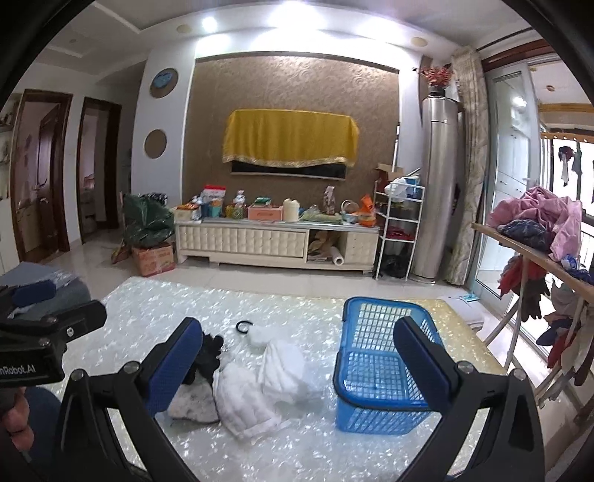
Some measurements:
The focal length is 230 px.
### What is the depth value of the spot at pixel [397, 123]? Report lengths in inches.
Approximately 71.3 in.

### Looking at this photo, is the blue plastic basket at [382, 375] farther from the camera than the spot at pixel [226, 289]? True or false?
False

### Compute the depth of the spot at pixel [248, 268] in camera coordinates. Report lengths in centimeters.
188.0 cm or so.

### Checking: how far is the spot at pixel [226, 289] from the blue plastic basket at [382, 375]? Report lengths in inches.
It's about 52.5 in.

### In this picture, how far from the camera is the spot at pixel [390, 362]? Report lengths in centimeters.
43.5 cm from the camera.

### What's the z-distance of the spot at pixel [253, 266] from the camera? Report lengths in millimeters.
I'd say 1943 mm.

